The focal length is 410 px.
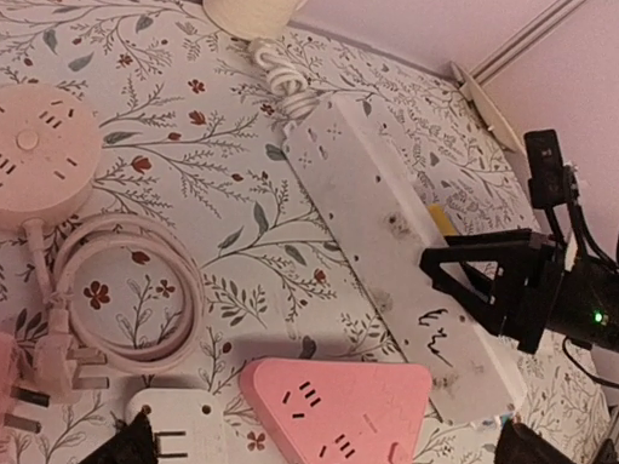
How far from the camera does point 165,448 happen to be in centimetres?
19.6

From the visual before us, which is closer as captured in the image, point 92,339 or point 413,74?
point 92,339

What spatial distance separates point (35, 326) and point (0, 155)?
0.338 feet

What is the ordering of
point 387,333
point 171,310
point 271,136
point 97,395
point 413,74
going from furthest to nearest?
point 413,74
point 271,136
point 387,333
point 171,310
point 97,395

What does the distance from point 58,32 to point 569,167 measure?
16.38 inches

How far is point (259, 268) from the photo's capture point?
30.6 cm

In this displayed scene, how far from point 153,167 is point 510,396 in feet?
1.072

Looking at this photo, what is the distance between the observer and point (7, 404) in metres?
0.140

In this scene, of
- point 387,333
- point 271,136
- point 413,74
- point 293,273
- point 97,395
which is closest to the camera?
point 97,395

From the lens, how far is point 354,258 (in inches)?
13.74

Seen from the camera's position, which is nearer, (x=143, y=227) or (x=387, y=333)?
(x=143, y=227)

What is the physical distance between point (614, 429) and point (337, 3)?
33.62 inches

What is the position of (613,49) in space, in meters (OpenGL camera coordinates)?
(0.558, 0.345, -0.570)

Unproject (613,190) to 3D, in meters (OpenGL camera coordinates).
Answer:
(0.546, 0.078, -0.604)

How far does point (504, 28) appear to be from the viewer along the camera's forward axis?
0.674 meters

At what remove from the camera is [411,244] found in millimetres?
309

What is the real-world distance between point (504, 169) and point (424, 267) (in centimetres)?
49.0

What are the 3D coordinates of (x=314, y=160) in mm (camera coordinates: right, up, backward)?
(4, 62, -354)

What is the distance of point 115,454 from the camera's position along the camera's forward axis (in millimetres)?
74

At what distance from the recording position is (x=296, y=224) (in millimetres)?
345

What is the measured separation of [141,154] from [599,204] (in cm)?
73.7

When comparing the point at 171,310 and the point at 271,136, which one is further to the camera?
the point at 271,136

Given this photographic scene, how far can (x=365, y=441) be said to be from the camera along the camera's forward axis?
0.242 metres
